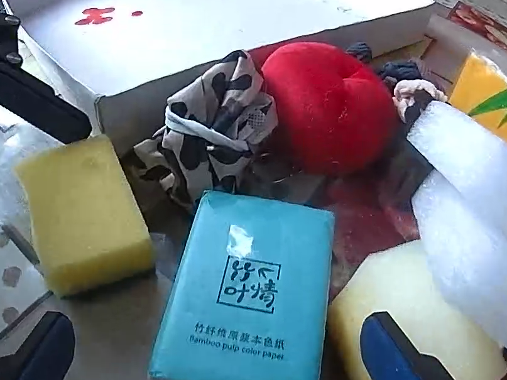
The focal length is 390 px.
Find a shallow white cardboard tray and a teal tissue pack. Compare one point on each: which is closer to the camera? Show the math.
Shallow white cardboard tray: at (179, 18), depth ≈ 27.9 cm
Teal tissue pack: at (244, 292), depth ≈ 11.2 cm
Depths: 11.2 < 27.9
Answer: teal tissue pack
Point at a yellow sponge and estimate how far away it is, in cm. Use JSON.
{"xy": [83, 217], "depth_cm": 13.1}
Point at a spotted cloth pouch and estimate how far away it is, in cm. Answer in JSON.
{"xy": [222, 122], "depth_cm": 13.3}
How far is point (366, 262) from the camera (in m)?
0.124
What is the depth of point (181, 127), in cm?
12.9
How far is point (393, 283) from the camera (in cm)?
11.1
